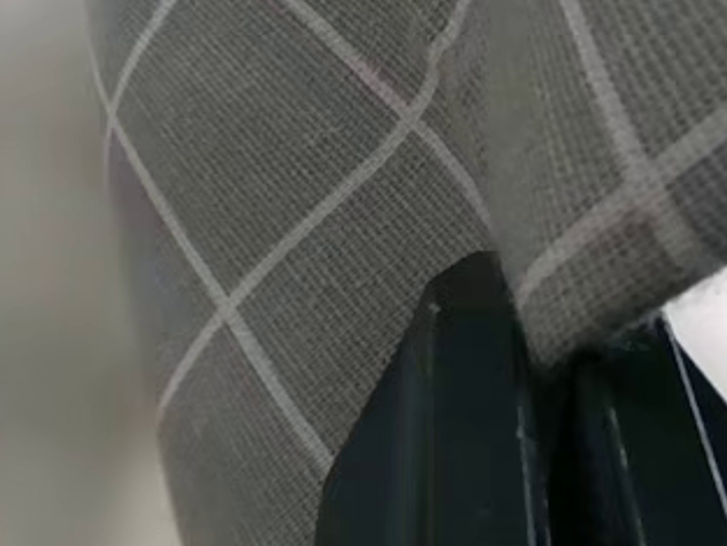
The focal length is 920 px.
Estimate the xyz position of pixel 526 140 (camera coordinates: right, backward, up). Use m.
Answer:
(0.014, -0.076, 0.011)

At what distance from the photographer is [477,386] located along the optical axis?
6.5 cm

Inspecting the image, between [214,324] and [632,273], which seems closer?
[632,273]

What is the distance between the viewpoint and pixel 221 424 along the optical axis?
12.2cm

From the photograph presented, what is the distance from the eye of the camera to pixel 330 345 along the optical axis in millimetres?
108

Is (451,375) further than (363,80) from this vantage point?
No

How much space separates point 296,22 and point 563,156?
0.192 ft

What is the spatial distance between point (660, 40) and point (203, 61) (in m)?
0.081

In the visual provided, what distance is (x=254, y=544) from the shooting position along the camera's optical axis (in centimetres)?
11.7

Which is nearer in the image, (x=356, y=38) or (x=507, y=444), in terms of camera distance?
(x=507, y=444)

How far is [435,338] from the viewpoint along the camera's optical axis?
0.069 metres

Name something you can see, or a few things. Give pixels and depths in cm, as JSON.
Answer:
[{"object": "grey plaid pouch", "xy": [477, 12], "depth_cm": 9.2}]

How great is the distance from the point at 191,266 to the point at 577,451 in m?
0.079

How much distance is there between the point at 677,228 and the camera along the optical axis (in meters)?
0.064

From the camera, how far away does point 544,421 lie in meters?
0.070

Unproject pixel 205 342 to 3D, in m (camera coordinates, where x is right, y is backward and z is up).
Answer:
(-0.021, -0.128, -0.009)

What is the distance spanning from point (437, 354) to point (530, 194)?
0.016m

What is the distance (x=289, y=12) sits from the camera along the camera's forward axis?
0.119m
